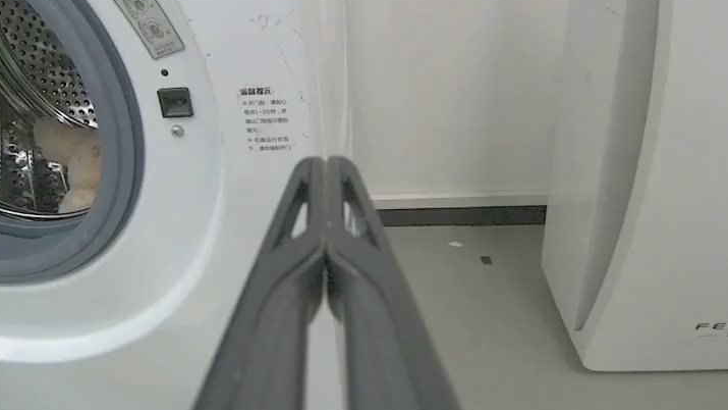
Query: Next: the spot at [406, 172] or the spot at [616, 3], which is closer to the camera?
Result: the spot at [616, 3]
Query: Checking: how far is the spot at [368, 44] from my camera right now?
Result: approximately 83 cm
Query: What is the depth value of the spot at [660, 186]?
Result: approximately 53 cm
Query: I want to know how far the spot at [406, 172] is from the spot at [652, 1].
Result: approximately 55 cm
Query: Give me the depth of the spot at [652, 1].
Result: approximately 47 cm
